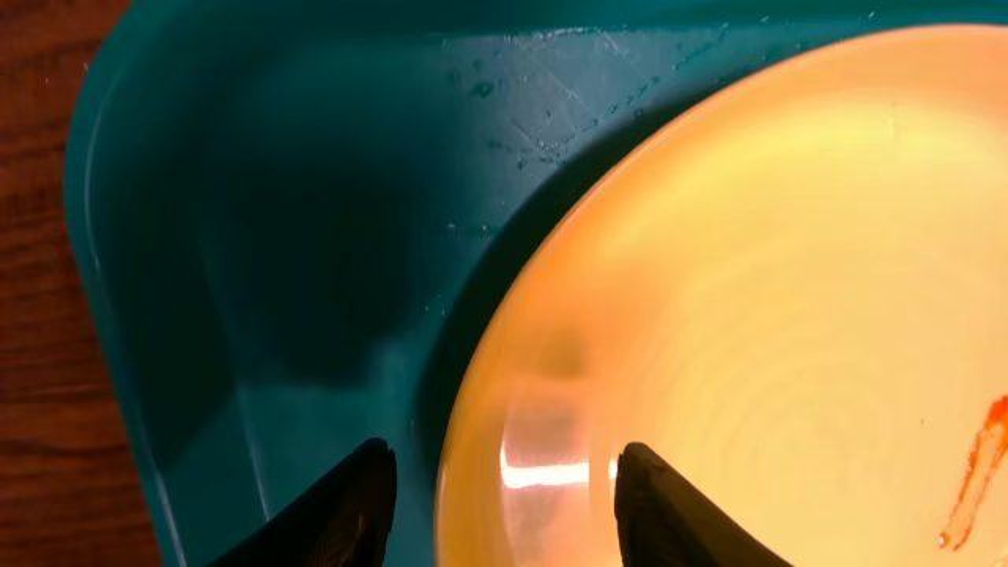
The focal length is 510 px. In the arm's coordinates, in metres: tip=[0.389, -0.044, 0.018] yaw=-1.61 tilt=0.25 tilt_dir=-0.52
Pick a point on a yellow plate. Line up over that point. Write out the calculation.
Yellow plate: at (750, 322)
Going straight down, the gripper lands at: (492, 416)
Gap right in the image ~ 0.059 m
Gap up in the image ~ 0.020 m
Image right, in the arm's axes = (cos(yaw), sin(yaw)) = (cos(-1.61), sin(-1.61)) = (-0.039, -0.999)
Image up, in the arm's axes = (-sin(yaw), cos(yaw)) = (0.999, -0.039)
Move = gap right * image right + gap up * image up = 0.059 * (-0.039, -0.999) + 0.020 * (0.999, -0.039) = (0.018, -0.060) m
New position = tip + move = (0.389, -0.044) + (0.018, -0.060) = (0.407, -0.104) m
Distance to move = sqrt(0.018**2 + (-0.060)**2) = 0.063 m
Already lined up (within 0.02 m)? 0.063 >= 0.02, so no
